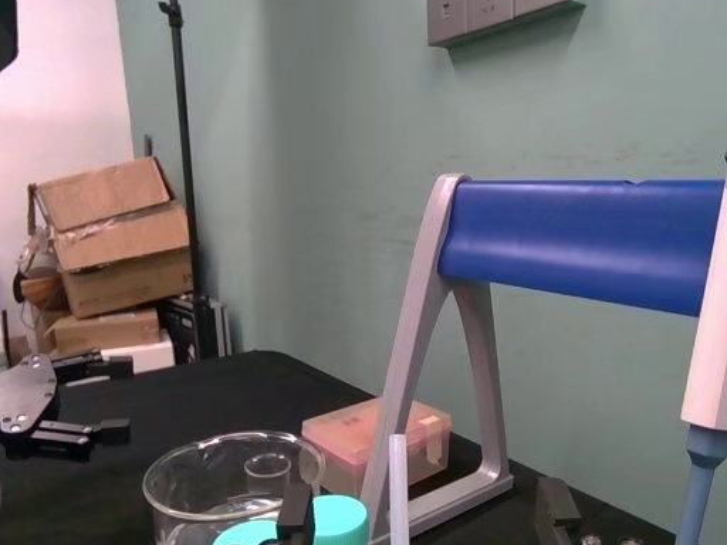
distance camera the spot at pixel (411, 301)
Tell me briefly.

About 39.9 centimeters.

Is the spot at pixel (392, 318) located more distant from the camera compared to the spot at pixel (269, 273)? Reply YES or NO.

NO

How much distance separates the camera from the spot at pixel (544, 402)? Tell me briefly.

I'd estimate 81.9 centimeters.

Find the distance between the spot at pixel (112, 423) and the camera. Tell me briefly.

39.5 centimeters from the camera.

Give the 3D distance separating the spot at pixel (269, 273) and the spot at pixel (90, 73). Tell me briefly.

156.2 centimeters or so.

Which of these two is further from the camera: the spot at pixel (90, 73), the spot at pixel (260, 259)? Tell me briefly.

The spot at pixel (90, 73) sits farther back.

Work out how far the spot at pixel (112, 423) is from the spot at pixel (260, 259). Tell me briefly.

About 122.9 centimeters apart.

